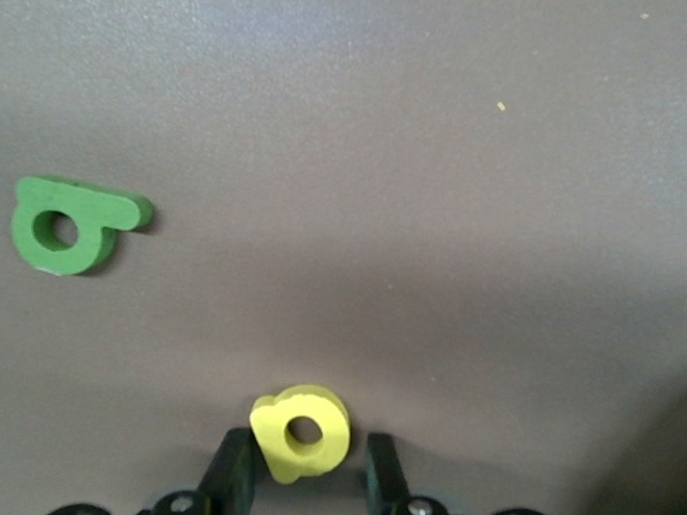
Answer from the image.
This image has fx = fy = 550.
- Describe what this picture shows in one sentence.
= A green letter and a yellow letter lie on a plain grayish-brown surface, with the yellow one between the black fingers of a gripper.
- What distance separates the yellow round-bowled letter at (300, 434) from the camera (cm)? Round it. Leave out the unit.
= 15
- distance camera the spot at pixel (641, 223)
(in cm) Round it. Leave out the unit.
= 14
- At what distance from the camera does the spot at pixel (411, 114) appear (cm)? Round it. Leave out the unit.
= 14
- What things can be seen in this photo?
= A green letter, a yellow letter, and a black gripper on a grayish-brown surface.
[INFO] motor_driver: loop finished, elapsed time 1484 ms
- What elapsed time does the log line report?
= The log line reports an elapsed time of 1484 ms.
